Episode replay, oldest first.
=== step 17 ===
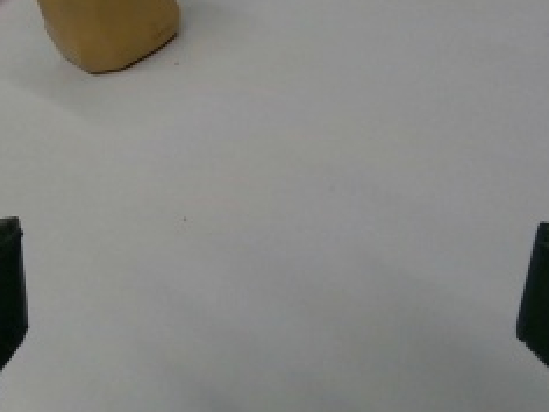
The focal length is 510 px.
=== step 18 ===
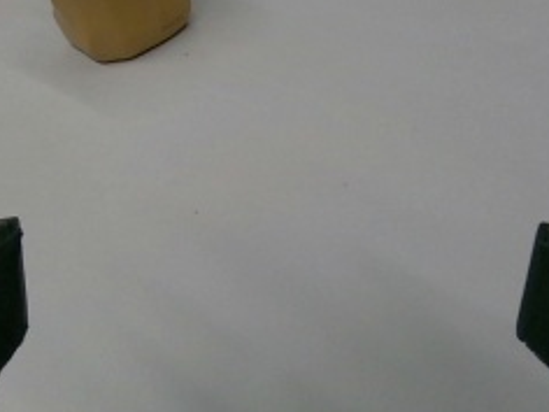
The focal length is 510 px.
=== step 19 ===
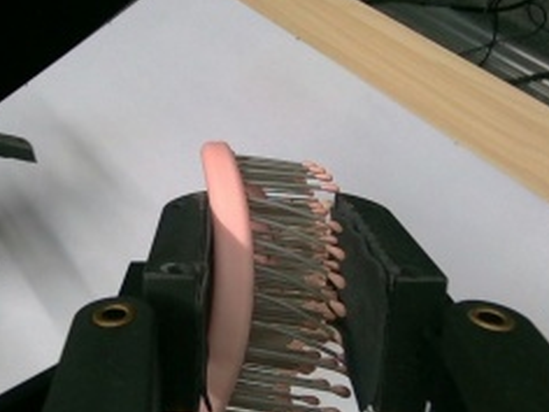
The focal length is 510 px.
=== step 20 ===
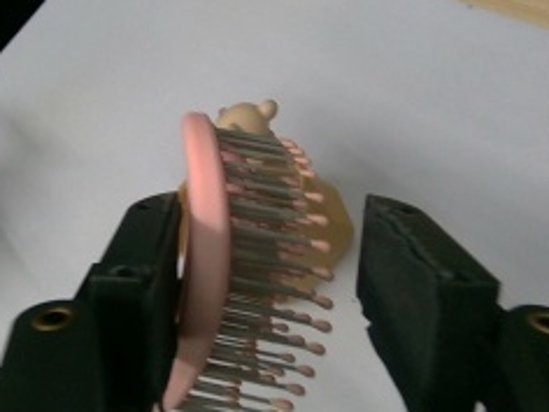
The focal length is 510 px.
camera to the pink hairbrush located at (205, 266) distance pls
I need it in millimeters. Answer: 90 mm
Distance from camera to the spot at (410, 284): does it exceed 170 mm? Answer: no
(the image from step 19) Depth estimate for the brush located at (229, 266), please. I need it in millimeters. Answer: 90 mm
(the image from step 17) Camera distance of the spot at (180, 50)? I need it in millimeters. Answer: 312 mm
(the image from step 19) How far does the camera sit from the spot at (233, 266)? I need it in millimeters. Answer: 90 mm
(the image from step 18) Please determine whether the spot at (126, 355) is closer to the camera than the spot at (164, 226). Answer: yes
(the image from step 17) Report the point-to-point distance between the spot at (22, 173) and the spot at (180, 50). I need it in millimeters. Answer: 125 mm
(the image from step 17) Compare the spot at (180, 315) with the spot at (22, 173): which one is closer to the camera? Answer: the spot at (180, 315)
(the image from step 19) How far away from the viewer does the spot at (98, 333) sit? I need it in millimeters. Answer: 63 mm
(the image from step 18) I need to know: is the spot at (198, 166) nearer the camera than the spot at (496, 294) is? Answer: no
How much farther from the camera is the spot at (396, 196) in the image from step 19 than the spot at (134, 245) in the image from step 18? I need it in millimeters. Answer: 234 mm
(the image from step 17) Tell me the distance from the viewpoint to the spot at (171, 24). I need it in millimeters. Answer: 315 mm
